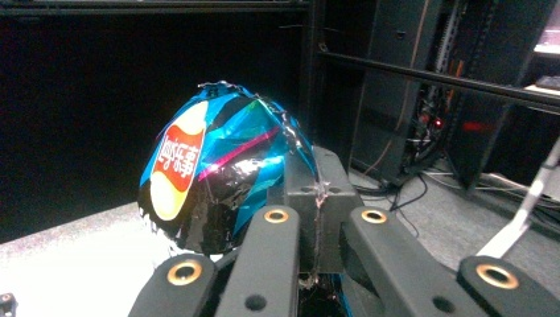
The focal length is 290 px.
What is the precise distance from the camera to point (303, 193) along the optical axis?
0.080 meters

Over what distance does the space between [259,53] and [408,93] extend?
71.0 cm

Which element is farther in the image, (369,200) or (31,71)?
(369,200)

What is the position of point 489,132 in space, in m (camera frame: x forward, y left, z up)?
(1.353, -0.996, 0.121)

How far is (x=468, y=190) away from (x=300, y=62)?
3.542 ft

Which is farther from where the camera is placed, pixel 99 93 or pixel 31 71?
pixel 99 93

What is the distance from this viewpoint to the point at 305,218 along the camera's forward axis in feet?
0.264

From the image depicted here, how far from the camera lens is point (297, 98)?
149.7 cm

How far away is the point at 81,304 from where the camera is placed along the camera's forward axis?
0.401 metres

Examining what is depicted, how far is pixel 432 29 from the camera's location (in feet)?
3.988

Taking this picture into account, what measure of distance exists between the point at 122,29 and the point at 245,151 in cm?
98.7

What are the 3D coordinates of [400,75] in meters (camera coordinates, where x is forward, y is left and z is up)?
(1.005, -0.427, 0.289)

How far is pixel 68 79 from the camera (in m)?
0.844

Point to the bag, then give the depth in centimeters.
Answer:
(213,178), 10.5 centimeters

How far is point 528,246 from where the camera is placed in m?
1.326

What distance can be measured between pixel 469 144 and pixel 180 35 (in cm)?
152.0

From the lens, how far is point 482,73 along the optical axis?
150.8 centimetres

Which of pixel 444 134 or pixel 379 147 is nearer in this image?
pixel 379 147
